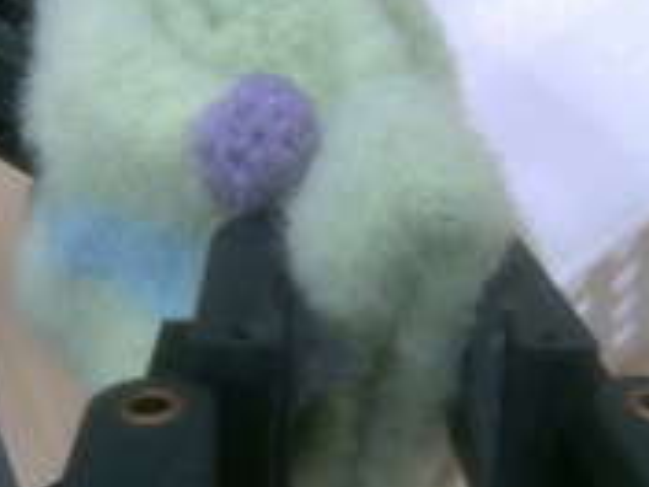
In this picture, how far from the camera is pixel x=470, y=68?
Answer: About 0.332m
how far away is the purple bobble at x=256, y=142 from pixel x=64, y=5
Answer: About 0.036m
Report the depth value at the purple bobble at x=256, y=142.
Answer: About 0.092m
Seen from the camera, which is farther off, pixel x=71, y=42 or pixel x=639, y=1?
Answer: Pixel x=639, y=1
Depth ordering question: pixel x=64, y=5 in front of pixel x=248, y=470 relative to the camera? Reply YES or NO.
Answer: NO
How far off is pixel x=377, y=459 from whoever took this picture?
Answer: About 0.092m
